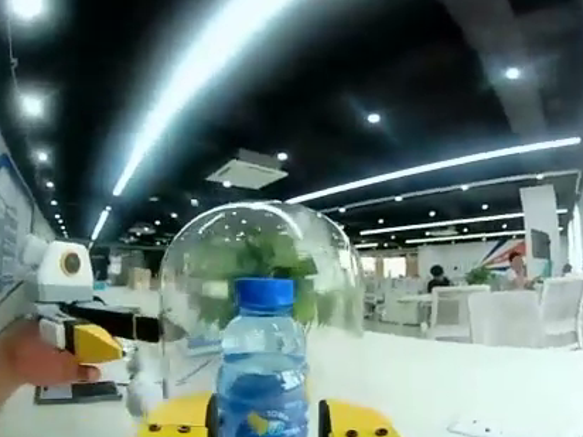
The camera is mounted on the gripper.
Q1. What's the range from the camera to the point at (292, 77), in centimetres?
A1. 265.5 centimetres

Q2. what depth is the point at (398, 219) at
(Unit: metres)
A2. 5.740 metres

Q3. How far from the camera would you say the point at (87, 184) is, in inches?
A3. 161.6 inches

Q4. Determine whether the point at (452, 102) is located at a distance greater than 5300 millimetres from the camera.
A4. no

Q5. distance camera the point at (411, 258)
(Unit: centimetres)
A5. 528.9 centimetres

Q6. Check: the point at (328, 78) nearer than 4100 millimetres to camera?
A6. yes

